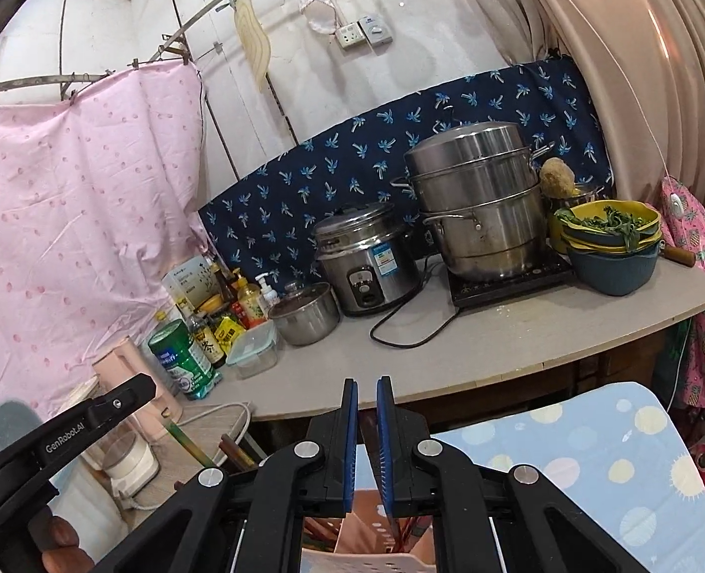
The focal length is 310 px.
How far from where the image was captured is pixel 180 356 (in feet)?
2.351

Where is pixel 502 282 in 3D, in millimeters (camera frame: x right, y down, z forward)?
(313, -12, 597)

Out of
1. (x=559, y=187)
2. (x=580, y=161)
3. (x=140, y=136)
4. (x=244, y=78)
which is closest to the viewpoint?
(x=559, y=187)

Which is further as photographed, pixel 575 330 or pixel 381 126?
pixel 381 126

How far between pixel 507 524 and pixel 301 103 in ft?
3.918

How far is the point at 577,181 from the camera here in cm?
68.7

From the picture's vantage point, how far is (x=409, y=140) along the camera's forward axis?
0.854m

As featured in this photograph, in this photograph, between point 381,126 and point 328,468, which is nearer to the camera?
point 328,468

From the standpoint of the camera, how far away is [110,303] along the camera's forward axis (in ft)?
2.225

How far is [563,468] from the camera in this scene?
0.259 meters

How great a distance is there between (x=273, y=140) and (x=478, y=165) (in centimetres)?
81.9

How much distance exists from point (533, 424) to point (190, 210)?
4.074ft

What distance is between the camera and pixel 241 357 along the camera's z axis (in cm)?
73.6

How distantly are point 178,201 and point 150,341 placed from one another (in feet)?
1.738

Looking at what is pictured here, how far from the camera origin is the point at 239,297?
991 millimetres

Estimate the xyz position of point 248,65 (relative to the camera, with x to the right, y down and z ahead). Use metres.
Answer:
(-0.411, -0.872, 0.937)

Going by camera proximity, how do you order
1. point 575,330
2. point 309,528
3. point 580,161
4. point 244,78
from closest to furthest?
point 309,528 < point 575,330 < point 580,161 < point 244,78

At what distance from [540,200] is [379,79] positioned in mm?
696

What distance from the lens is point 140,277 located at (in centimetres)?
84.3

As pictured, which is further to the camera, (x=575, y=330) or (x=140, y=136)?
(x=140, y=136)

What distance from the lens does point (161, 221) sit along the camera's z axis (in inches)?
36.27

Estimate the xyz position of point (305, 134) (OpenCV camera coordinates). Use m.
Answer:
(-0.173, -0.552, 1.020)

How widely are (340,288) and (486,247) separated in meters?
0.379
